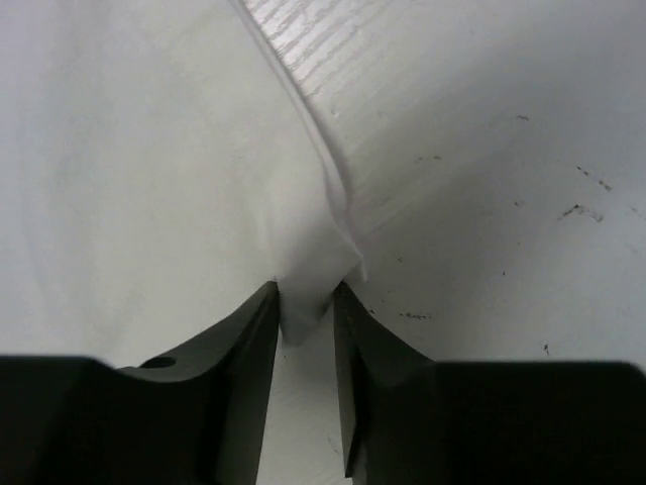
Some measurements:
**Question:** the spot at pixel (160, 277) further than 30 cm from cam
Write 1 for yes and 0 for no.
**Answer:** 0

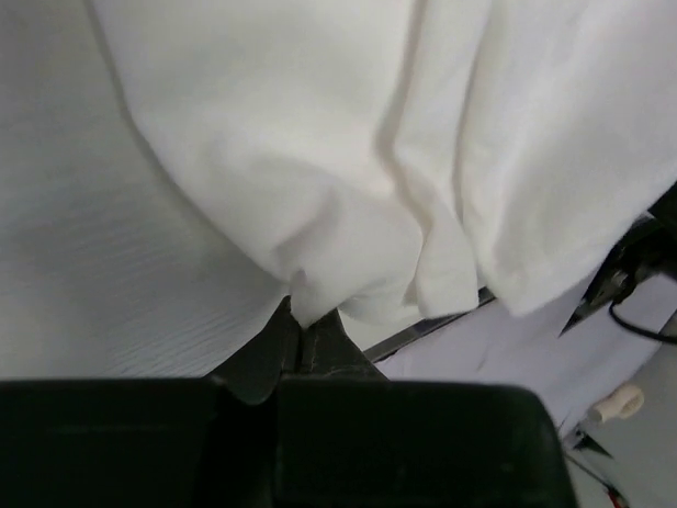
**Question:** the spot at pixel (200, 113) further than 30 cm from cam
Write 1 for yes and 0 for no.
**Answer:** 0

